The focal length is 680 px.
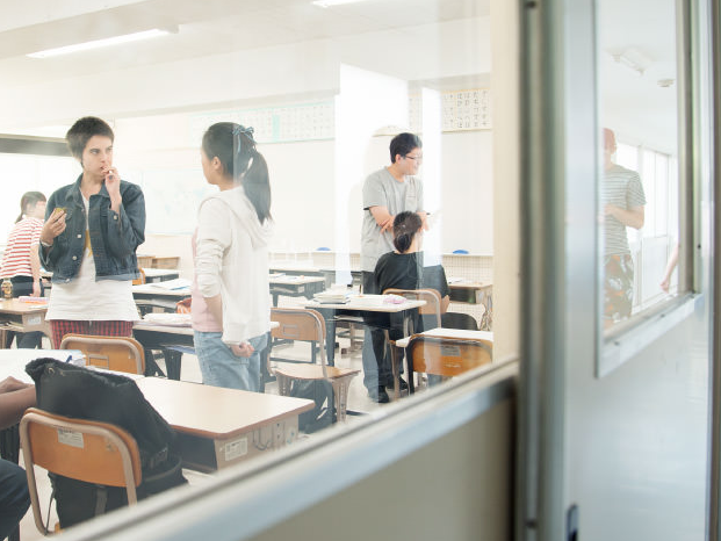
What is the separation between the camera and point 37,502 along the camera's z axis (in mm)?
1812

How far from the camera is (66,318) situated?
2.80m

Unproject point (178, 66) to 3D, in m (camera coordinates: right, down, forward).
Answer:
(-1.79, -1.99, 6.62)

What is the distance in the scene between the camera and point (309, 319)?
157 inches

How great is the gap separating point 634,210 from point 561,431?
1.79 feet

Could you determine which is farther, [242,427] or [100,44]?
[100,44]

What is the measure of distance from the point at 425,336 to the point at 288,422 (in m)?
1.49

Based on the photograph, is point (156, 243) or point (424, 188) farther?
point (156, 243)

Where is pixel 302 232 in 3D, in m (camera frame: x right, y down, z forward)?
(-0.59, -0.38, 6.87)

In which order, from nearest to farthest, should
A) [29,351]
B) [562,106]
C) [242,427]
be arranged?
[562,106] < [242,427] < [29,351]

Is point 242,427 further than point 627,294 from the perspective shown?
Yes

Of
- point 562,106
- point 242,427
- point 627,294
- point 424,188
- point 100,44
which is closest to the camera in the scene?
point 562,106

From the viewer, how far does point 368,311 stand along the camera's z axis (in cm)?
416

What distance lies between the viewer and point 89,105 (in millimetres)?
7082

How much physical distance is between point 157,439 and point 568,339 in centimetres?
134

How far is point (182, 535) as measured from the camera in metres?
0.39

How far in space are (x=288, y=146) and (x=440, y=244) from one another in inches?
102

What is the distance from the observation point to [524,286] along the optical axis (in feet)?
2.43

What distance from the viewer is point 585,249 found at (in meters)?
0.79

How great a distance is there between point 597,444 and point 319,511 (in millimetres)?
464

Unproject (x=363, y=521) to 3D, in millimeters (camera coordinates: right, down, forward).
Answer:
(3, 206, 563)

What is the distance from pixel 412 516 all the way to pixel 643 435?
55 cm

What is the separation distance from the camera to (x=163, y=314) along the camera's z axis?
4027 mm
